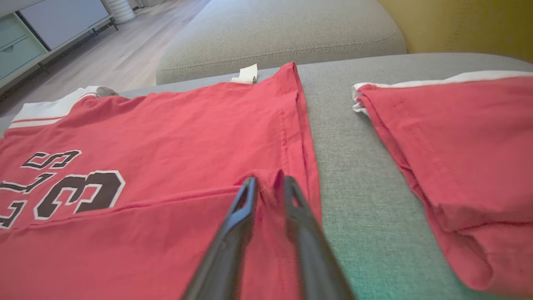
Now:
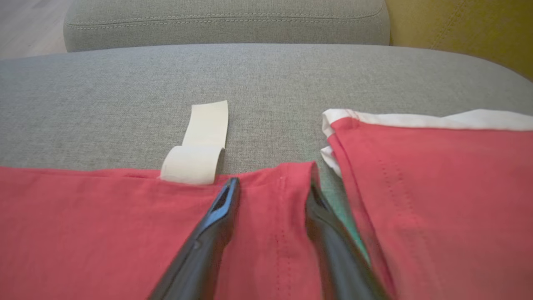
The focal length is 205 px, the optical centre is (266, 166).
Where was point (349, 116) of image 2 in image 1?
[369, 84]
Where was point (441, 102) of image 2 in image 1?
[442, 79]
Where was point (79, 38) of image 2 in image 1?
[168, 79]
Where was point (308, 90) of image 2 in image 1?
[341, 81]
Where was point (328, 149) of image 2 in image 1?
[357, 104]
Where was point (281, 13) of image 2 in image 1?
[315, 46]
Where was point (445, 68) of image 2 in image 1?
[446, 60]
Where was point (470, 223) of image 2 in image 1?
[446, 114]
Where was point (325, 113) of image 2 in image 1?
[353, 86]
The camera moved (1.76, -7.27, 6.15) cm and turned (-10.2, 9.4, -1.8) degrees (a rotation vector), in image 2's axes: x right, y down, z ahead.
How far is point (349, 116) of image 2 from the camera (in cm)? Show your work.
Same point in image 1: (369, 84)
Lens distortion: small
Without the rotation = (369, 84) rotated by (10.2, -9.4, 1.8) degrees = (340, 49)
Disparity in y = 49 - 116 = -67 px
Pixels from centre = 49 - 166 = -117 px
Depth = (focal length * move down - pixels from centre * move ahead) / disparity = (205 * (-7.27) - (-117) * 6.15) / (-67) = (-1490.35 - (-719.55)) / (-67) = -770.8 / (-67) = 11.5 cm
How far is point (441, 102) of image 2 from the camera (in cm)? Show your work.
Same point in image 1: (442, 79)
Lens distortion: small
Without the rotation = (442, 79) rotated by (10.2, -9.4, 1.8) degrees = (405, 51)
Disparity in y = 51 - 102 = -51 px
Pixels from centre = 51 - 166 = -115 px
Depth = (focal length * move down - pixels from centre * move ahead) / disparity = (205 * (-7.27) - (-115) * 6.15) / (-51) = (-1490.35 - (-707.25)) / (-51) = -783.1 / (-51) = 15.4 cm
